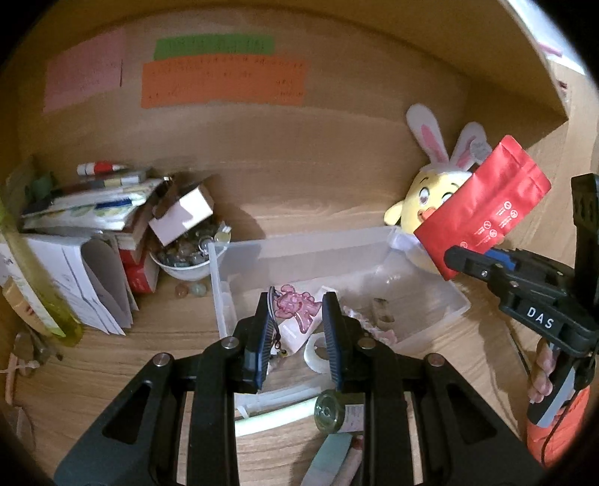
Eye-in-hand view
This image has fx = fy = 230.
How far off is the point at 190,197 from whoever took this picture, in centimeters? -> The point at 190,197 sits about 22.4 cm away.
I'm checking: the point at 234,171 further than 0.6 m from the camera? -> no
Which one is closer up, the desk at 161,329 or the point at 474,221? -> The point at 474,221 is nearer the lens.
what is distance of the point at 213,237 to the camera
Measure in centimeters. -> About 26.7 cm from the camera.
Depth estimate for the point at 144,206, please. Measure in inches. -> Estimated at 8.3 in.
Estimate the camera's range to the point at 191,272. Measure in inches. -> About 9.4 in from the camera.
